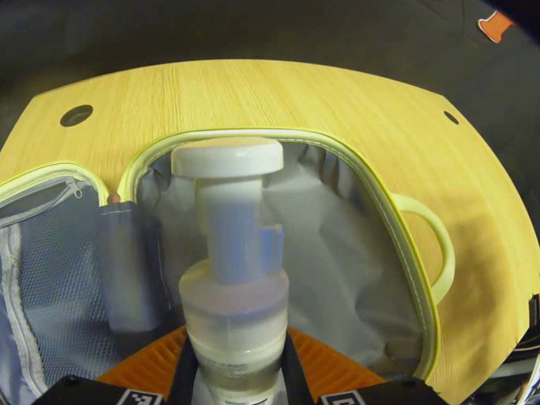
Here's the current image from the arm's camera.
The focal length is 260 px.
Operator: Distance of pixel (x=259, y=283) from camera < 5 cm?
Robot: nope
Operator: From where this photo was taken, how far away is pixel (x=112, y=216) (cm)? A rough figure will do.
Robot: 15 cm
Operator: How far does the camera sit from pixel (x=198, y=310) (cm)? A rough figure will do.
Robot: 9 cm
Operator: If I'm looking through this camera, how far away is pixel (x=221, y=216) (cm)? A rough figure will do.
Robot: 8 cm
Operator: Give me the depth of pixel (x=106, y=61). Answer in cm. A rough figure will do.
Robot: 31 cm
